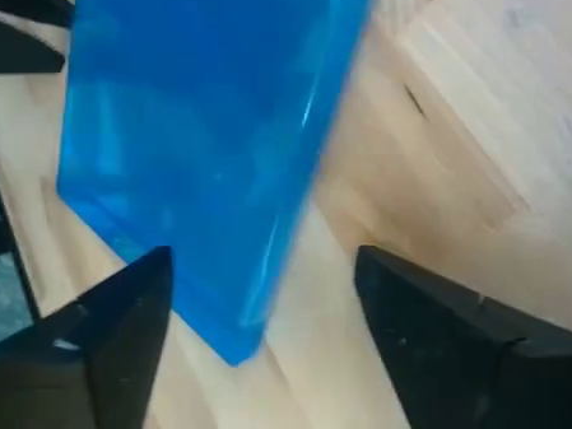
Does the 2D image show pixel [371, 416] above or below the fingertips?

below

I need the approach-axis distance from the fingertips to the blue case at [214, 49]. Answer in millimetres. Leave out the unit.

44

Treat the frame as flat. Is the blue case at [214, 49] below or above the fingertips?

above

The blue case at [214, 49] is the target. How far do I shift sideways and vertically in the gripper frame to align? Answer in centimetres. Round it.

2 to the left, 5 up

